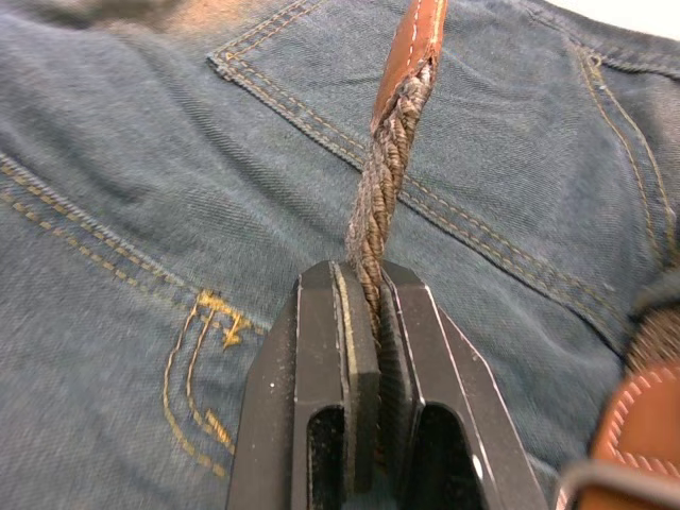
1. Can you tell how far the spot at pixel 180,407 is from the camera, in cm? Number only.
11.0
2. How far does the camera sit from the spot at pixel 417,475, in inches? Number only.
2.5
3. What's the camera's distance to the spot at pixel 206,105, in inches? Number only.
6.5
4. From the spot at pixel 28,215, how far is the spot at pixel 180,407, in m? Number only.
0.081
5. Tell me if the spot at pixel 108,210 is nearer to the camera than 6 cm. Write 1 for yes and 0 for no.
0
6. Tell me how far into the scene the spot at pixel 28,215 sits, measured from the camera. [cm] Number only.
13.3
